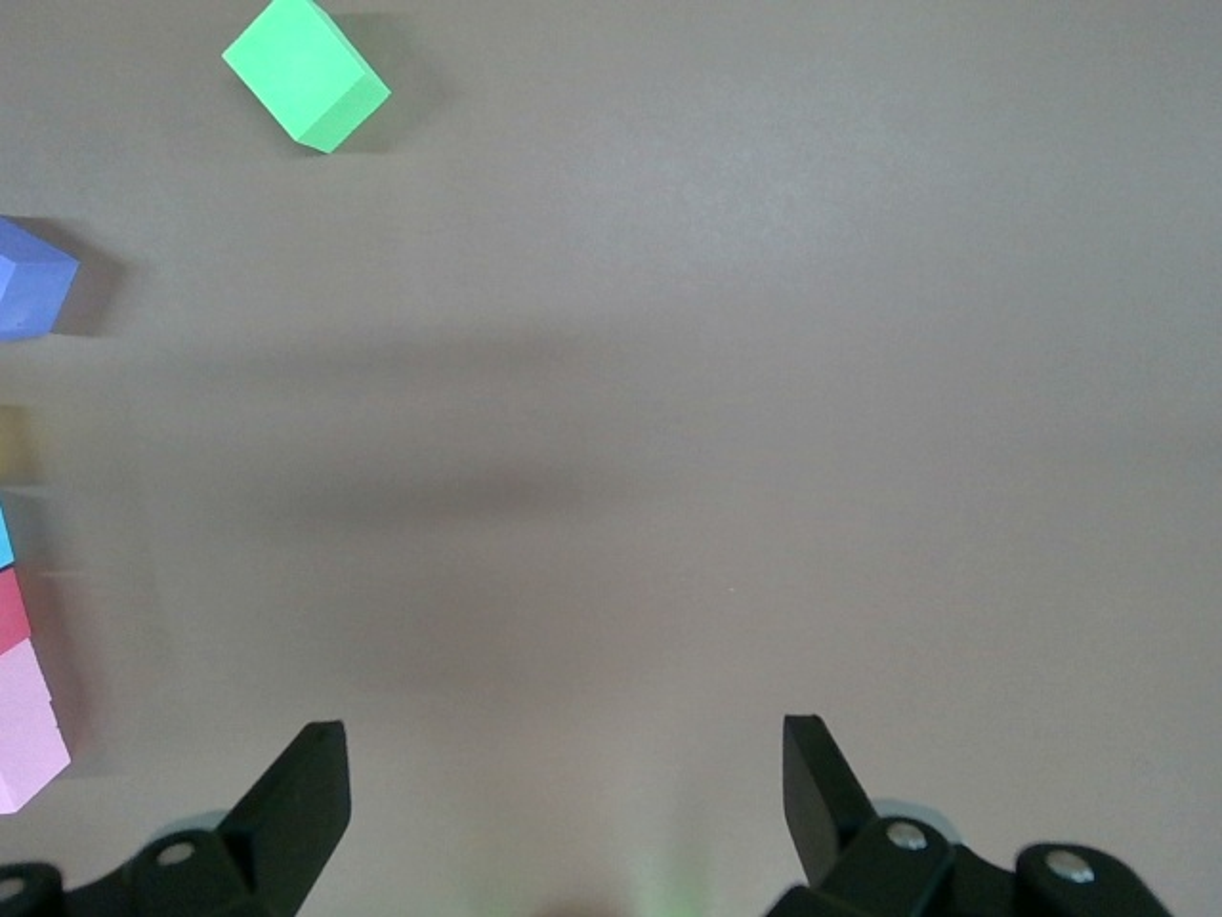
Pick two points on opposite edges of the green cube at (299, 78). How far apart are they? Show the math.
Real size ≈ 6.3 cm
Edges: (268, 108), (344, 36)
Size in pixels = √((344 - 268)² + (108 - 36)²) = 105 px
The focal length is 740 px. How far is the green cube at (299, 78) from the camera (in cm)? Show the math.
Distance = focal length × real size / size in pixels = 740 × 6.3 / 105 = 44.4 cm
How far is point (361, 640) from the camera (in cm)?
60.3
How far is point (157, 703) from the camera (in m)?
0.616
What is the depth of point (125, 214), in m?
0.511
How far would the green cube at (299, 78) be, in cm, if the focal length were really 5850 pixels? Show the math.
Distance = focal length × real size / size in pixels = 5850 × 6.3 / 105 = 351.0 cm
